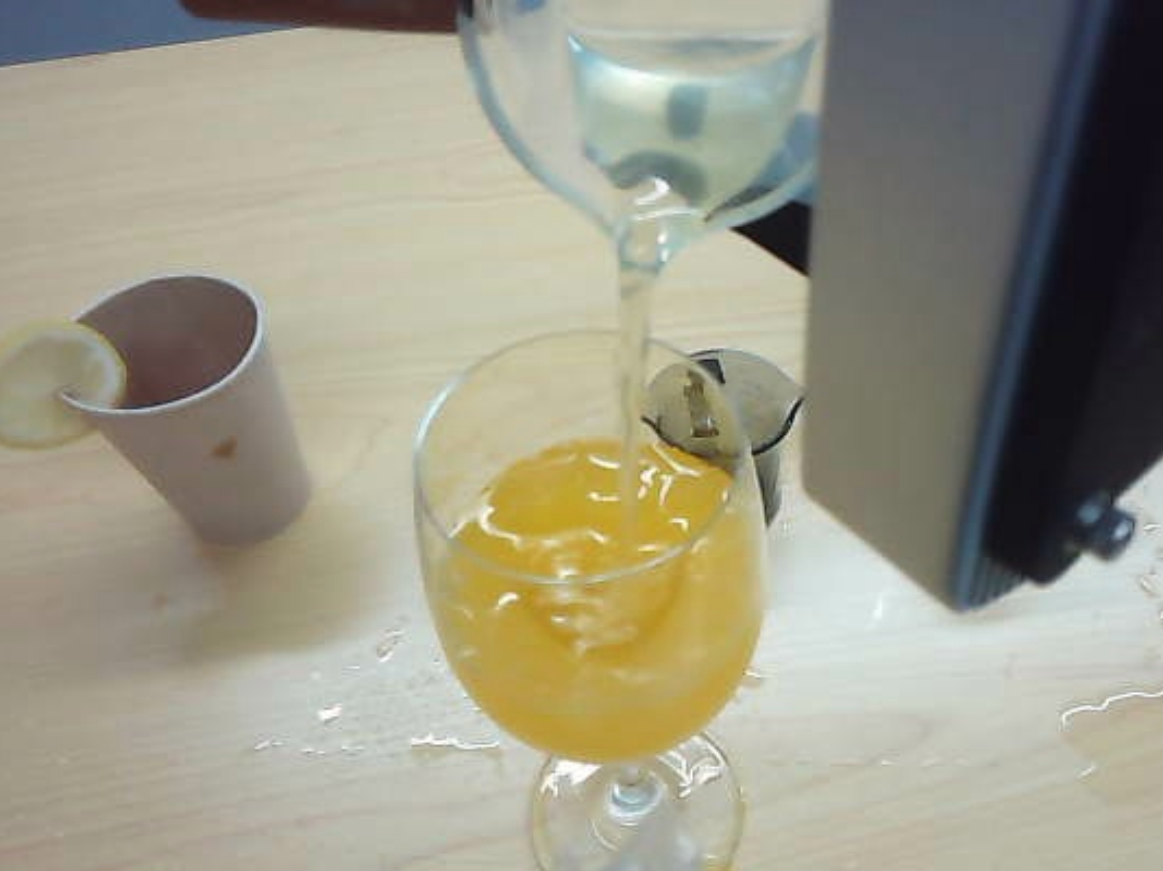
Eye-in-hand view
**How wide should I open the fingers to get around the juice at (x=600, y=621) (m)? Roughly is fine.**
0.07m, roughly.

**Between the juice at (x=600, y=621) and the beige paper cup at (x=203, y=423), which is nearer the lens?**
Looks like the juice.

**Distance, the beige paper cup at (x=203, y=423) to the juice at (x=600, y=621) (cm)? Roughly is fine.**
Around 23cm, point to point.

